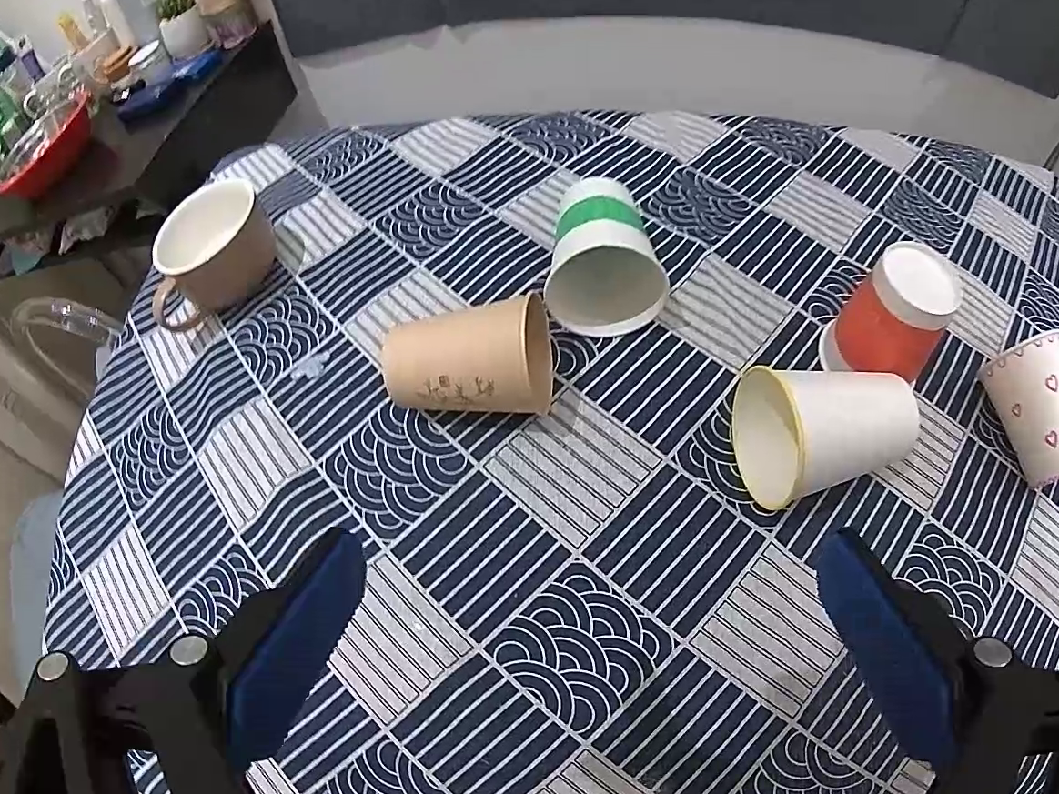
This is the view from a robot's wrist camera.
- To guard the white cup near (804, 430) against a sideways collision with the tan mug near (207, 270), on which side of the white cup near (804, 430) should a bumper go, left or right?
- left
- Where would the tan mug near (207, 270) land, top or bottom, once the image is given a quarter-turn counterclockwise?
- bottom
- In a mirror-image copy of the picture, is the white cup near (804, 430) farther left than the brown paper cup near (486, 356)?
- yes
- Which has less clearance from the photo's top edge, the tan mug near (207, 270) or the white cup near (804, 430)?
- the tan mug
